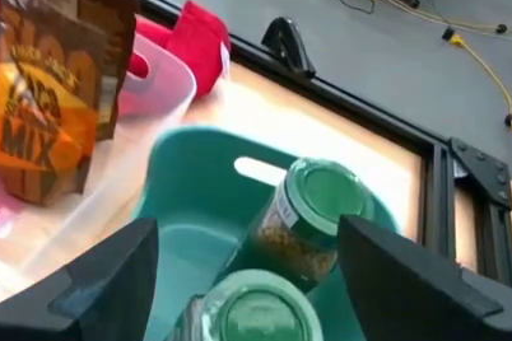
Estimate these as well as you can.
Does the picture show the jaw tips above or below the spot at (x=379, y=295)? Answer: above
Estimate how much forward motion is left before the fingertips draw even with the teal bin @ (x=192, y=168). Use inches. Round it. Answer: 5 inches
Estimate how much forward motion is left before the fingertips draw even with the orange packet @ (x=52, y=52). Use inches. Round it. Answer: 4 inches
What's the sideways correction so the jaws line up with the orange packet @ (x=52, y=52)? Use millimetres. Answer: left: 90 millimetres
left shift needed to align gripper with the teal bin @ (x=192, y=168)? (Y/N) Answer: Y
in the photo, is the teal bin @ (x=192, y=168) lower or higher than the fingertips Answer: higher
